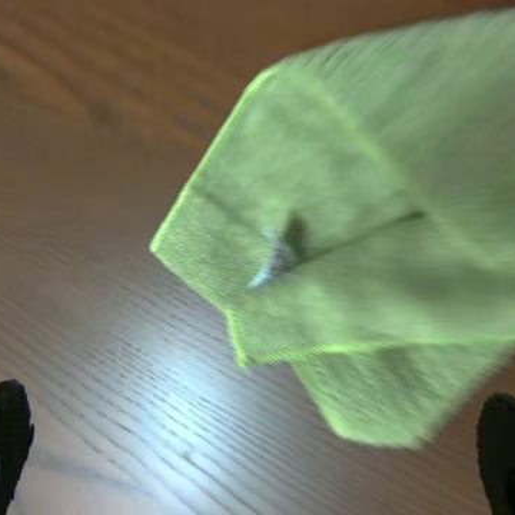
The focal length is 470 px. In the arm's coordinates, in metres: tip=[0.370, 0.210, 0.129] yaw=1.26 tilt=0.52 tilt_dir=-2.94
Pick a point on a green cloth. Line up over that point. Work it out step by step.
Green cloth: at (477, 149)
Where the gripper would land: (329, 333)
Offset right in the picture ≈ 0.067 m
Offset up in the picture ≈ 0.086 m
Picture right, in the arm's axes = (cos(yaw), sin(yaw)) = (cos(1.26), sin(1.26)) = (0.306, 0.952)
Picture up, in the arm's axes = (-sin(yaw), cos(yaw)) = (-0.952, 0.306)
Move = offset right · picture right + offset up · picture up = 0.067 · (0.306, 0.952) + 0.086 · (-0.952, 0.306) = (-0.061, 0.090) m
Goal = tip + move = (0.370, 0.210) + (-0.061, 0.090) = (0.309, 0.300) m
Length of the move = √((-0.061)² + 0.090²) = 0.109 m
Lined up to begin with (within 0.02 m)? 0.109 ≥ 0.02, so no
